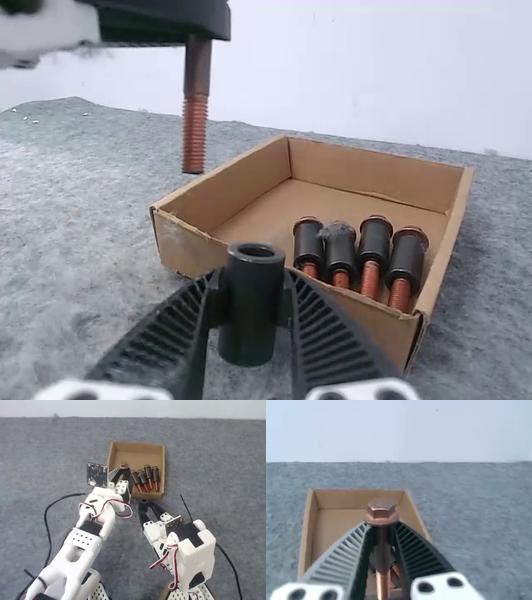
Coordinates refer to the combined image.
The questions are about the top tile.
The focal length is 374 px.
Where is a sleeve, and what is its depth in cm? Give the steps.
Position in the image: (250, 317)
Edge pixels: (245, 365), (258, 244)
Apparent size = sqrt((258 - 245)^2 + (365 - 244)^2) = 122 px
Actual size: about 3.7 cm
Depth = focal length * actual size / apparent size = 374 * 3.7 / 122 = 11.3 cm
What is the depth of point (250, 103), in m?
0.467
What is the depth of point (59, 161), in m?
0.389
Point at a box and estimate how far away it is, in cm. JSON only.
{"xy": [209, 187], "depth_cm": 24.2}
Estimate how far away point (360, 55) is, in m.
0.386
